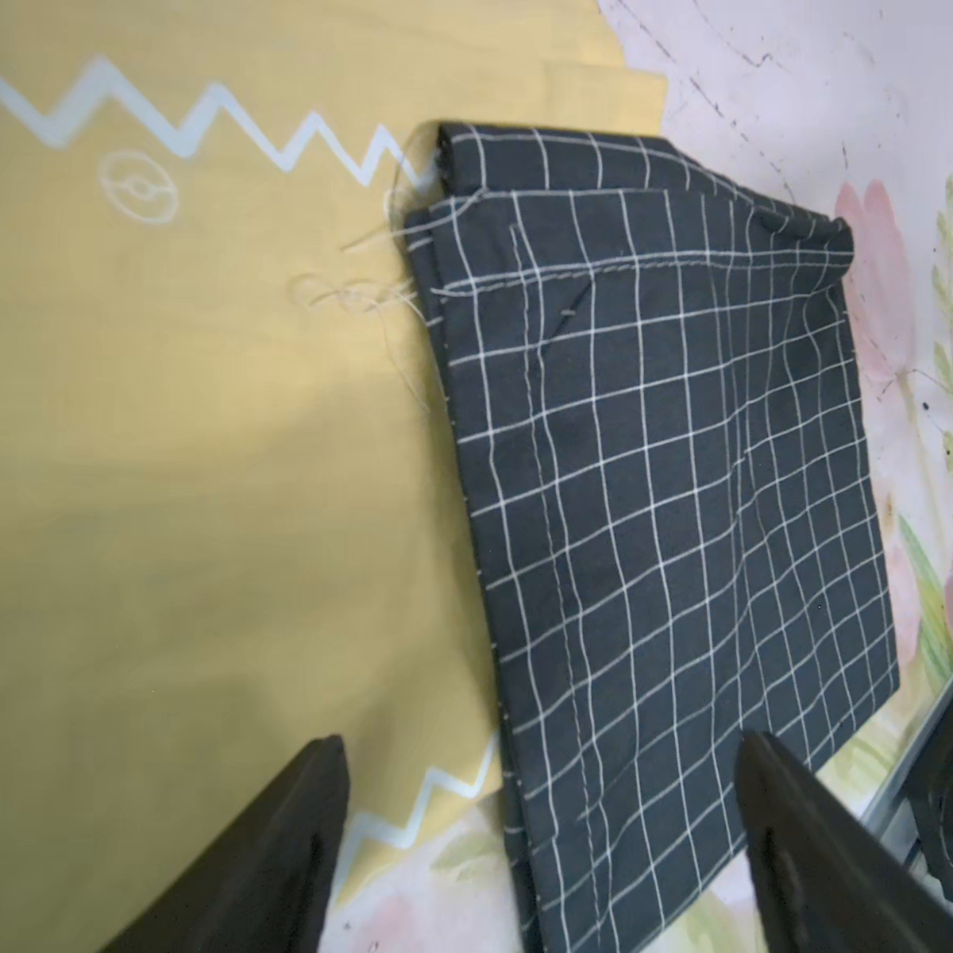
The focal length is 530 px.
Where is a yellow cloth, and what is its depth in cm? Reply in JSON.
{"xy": [130, 553], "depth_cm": 10.0}
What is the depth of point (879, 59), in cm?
28.6
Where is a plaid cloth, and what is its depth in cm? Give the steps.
Location: (633, 295)
Opposite edges: (611, 136), (731, 857)
Size in pixels = sqrt((731 - 611)**2 + (857 - 136)**2) = 731 px
Actual size ~ 21.8 cm
Depth = focal length * actual size / size in pixels = 530 * 21.8 / 731 = 15.8 cm
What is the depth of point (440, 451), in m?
0.139
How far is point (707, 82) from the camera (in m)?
0.205
